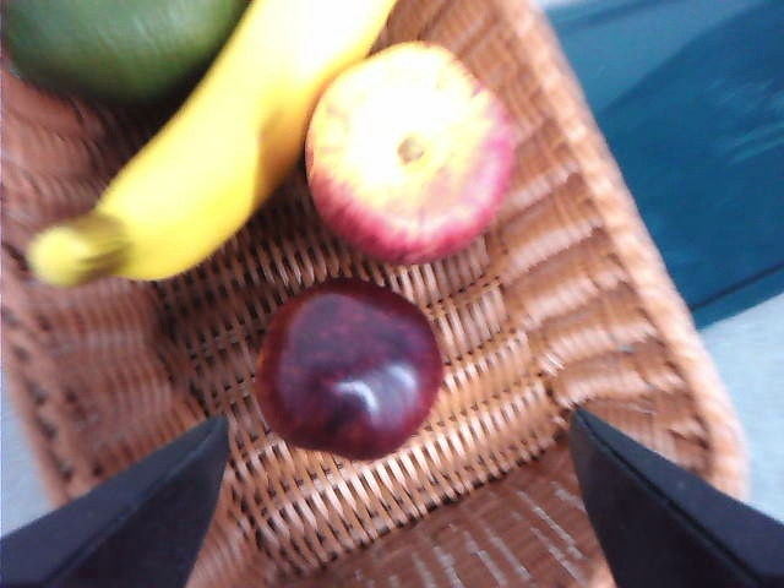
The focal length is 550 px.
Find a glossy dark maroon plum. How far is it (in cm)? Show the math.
Location: (349, 368)
Endpoints: (262, 345), (436, 393)
Size in the image = sqrt((436 - 262)^2 + (393 - 345)^2) = 180 px
Real size ≈ 5.7 cm
Depth = focal length * real size / size in the image = 550 * 5.7 / 180 = 17.4 cm
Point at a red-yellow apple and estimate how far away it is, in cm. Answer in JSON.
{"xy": [407, 150], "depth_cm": 17.0}
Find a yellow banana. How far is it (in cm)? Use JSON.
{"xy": [213, 141], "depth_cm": 18.1}
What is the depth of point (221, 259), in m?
0.219
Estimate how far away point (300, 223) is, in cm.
22.6
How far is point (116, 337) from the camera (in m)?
0.184
